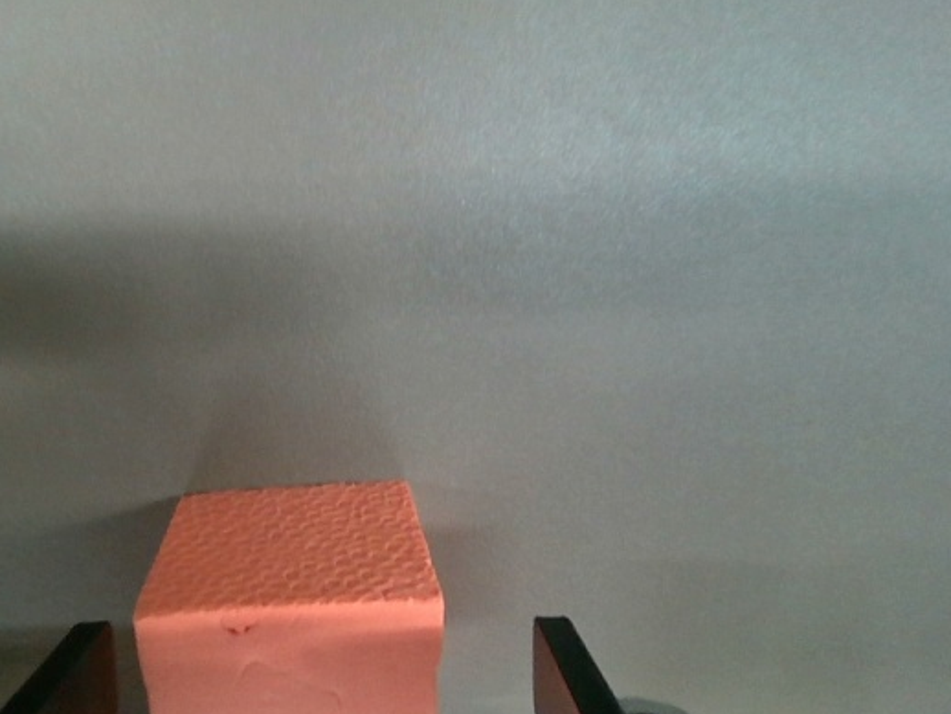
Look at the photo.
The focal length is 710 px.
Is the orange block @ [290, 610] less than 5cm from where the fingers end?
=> Yes.
